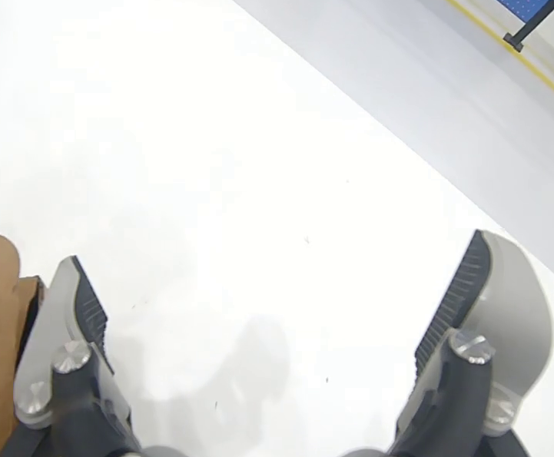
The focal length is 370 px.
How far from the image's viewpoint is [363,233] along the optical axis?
325mm

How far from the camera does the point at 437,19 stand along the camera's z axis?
221.8cm

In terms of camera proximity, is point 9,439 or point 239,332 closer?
point 9,439

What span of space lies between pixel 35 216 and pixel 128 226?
0.190 feet

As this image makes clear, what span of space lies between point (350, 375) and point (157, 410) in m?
0.13

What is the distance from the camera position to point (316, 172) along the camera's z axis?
33.7 cm

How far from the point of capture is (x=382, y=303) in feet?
0.98

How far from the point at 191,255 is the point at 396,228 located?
7.50 inches

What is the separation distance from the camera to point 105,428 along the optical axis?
68 mm

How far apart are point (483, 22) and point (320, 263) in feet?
9.48

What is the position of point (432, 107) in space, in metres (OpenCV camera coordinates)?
(0.736, -0.562, 1.743)

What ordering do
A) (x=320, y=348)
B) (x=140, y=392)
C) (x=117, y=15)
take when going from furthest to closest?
(x=117, y=15) → (x=320, y=348) → (x=140, y=392)

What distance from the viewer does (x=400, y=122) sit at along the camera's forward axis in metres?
1.59

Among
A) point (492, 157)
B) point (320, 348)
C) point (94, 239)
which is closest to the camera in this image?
point (94, 239)

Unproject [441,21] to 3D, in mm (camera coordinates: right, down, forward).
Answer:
(994, -1231, 2232)

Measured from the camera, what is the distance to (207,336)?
0.763 ft

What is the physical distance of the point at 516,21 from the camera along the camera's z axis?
7.835 ft

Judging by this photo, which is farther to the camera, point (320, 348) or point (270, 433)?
point (320, 348)

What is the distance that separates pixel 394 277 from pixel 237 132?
0.18m

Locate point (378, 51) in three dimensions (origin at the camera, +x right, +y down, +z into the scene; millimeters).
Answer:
(504, -849, 1801)

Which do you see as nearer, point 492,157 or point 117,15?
point 117,15

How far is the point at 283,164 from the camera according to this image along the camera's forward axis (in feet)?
1.07

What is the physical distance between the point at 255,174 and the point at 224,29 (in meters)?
0.18
